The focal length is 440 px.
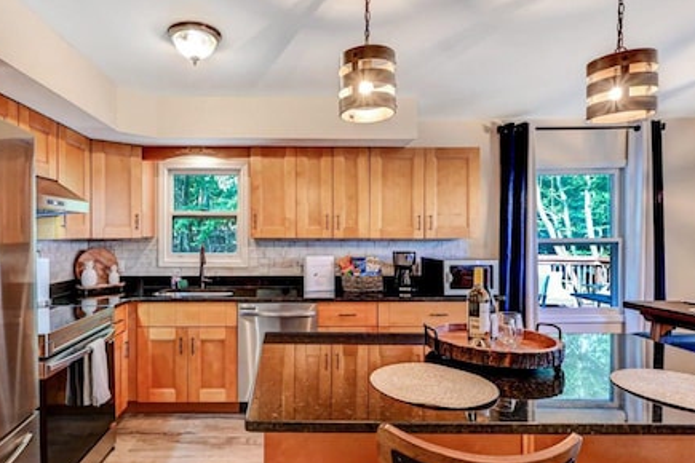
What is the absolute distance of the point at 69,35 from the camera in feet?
7.31

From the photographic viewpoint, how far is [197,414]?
3269 millimetres

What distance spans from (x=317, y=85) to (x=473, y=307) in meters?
2.14

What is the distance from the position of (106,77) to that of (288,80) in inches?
49.8

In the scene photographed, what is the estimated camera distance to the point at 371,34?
245 centimetres

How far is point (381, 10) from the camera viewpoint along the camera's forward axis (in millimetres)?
2196

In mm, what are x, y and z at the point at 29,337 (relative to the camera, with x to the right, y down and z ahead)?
(-1244, 415, 1536)

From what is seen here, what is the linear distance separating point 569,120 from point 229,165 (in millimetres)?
3162

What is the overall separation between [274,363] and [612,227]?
4100mm

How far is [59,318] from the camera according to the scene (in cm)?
222

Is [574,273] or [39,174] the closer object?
[39,174]

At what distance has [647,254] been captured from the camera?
4.36 meters

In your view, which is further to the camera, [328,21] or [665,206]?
[665,206]

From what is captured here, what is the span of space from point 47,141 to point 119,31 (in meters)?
0.96

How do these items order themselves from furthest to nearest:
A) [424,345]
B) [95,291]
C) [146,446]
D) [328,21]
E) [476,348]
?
[95,291]
[146,446]
[328,21]
[424,345]
[476,348]

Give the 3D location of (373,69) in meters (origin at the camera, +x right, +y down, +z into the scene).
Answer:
(0.07, -0.55, 1.51)

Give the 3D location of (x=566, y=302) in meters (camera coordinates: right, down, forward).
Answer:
(2.06, 0.69, 4.56)

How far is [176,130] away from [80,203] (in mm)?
1074

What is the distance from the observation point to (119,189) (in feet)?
11.1

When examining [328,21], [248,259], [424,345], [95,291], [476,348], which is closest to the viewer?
[476,348]

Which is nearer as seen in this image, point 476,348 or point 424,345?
point 476,348

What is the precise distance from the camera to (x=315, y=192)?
3773 millimetres

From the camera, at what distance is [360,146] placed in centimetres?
378
